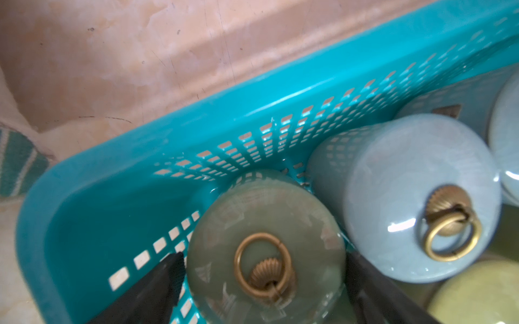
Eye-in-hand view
Query: How far in the gripper's pointing direction does the turquoise basket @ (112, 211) lie beyond the fingertips? I need it in centimeters.
Result: 0.7 cm.
Query: How far should the fingers shift up or down, in the wrist frame, to be in line with the turquoise basket?
(1) down 2.7 cm (2) up 2.7 cm
Result: (2)
Query: I need to center on the turquoise basket. Shift left or right?
(1) left (2) right
Result: (1)
Query: move needed by the fingertips to reach the tea canister @ (267, 250), gripper frame
I need it in centimeters.
Result: Right 0.2 cm, up 1.9 cm, back 0.8 cm.
